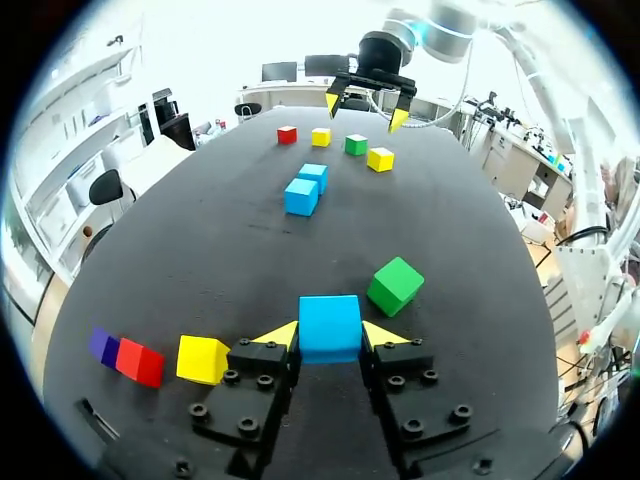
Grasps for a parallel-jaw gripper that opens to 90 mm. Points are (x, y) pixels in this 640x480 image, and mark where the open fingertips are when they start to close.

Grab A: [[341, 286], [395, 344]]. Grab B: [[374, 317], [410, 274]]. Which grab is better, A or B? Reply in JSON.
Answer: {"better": "B", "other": "misses"}

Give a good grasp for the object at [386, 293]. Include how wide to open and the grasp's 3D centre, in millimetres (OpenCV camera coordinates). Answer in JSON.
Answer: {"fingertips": [[359, 273], [414, 324]], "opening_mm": 63, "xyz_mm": [46, 43, 162]}

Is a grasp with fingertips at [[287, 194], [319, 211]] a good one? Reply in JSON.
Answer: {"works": true}

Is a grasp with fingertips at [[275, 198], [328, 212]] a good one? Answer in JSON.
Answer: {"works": true}

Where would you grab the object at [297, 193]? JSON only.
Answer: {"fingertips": [[282, 198], [323, 207]]}

